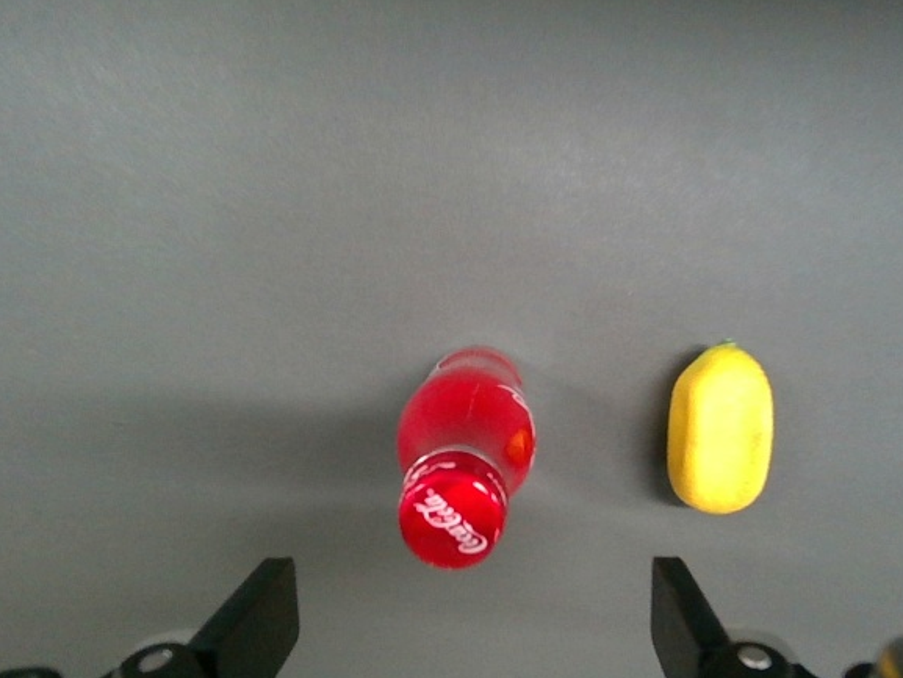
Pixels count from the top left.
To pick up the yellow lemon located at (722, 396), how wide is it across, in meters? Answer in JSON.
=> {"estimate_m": 0.050}
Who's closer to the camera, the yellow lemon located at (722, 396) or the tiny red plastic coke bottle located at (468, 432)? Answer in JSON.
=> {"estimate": "tiny red plastic coke bottle"}
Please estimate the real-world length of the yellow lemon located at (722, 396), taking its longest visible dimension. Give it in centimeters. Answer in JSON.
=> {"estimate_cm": 8.5}
